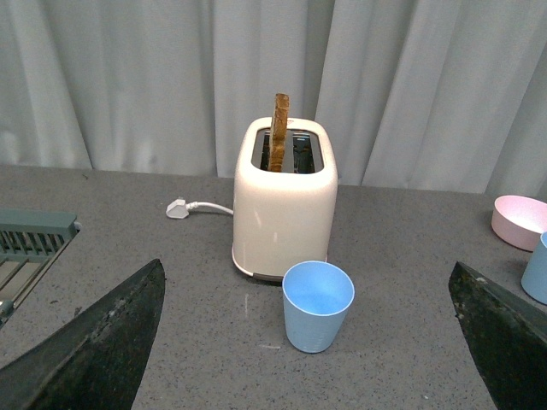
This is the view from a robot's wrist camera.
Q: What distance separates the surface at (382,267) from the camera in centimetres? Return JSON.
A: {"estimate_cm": 51.7}
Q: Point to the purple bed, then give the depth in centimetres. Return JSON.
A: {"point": null, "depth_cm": null}
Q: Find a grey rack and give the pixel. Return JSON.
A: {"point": [30, 236]}
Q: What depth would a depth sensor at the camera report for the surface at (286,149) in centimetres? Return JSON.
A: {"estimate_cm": 46.3}
